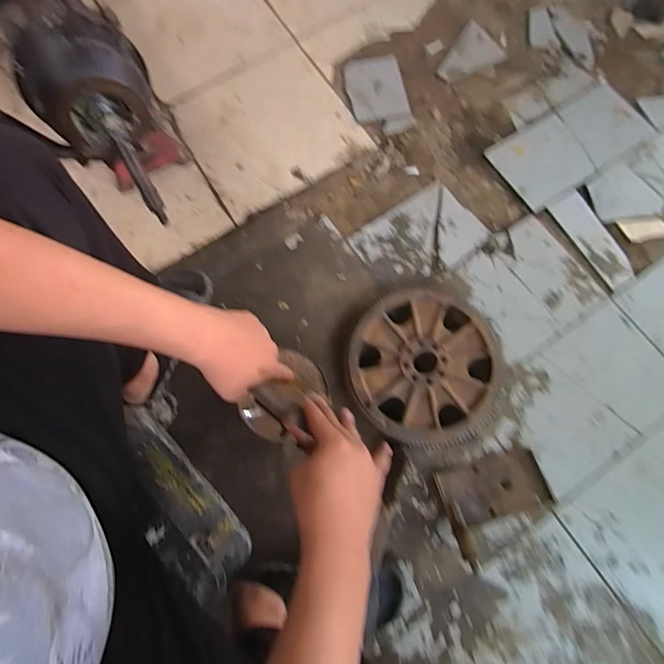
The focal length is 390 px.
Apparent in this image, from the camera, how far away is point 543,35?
97.0 cm

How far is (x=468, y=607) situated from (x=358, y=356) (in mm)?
482

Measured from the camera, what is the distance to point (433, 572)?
27.59 inches

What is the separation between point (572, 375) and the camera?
0.774 meters

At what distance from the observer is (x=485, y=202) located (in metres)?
0.891

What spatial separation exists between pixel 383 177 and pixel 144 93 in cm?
51.5

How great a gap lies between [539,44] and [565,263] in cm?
58.6

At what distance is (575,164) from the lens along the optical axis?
2.887ft

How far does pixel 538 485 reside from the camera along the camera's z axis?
71.2 centimetres

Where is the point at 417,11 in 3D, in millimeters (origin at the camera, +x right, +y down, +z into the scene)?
(224, -838, 1009)

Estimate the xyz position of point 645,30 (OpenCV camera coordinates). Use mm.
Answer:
(764, -736, 941)

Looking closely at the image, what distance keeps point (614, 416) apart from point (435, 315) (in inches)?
15.47

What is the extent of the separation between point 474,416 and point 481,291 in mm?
274

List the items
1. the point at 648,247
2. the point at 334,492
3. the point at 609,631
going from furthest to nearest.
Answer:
the point at 648,247, the point at 609,631, the point at 334,492

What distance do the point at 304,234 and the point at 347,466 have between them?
24.88 inches

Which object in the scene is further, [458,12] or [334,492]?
[458,12]

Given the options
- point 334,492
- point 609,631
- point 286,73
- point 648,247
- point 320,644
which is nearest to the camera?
point 320,644

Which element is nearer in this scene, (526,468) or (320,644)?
(320,644)

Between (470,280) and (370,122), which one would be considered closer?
(470,280)

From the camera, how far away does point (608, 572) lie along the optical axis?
0.679 m

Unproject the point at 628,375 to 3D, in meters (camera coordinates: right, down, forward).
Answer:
(0.587, 0.087, 0.763)

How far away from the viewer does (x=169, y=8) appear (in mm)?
1043

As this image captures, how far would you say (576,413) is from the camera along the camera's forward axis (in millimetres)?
759
